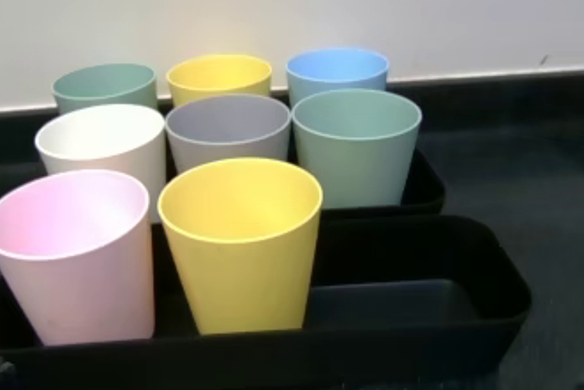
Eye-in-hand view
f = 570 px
Input: If a scanner swept across the photo starting from its left edge, which would it reach first, the pink cup near 83,210 or the yellow cup near 240,205?
Output: the pink cup
Input: After img = np.fliplr(img), which side of the yellow cup near 240,205 is the pink cup near 83,210 on, left or right?
Output: right
Input: Does the part of the black tray near 420,299 lie within pixel columns width / 2 to width?
Output: yes
Input: Would the part of the black tray near 420,299 be in the half of this photo touching the neighbouring image if the neighbour went on the right?
Output: yes
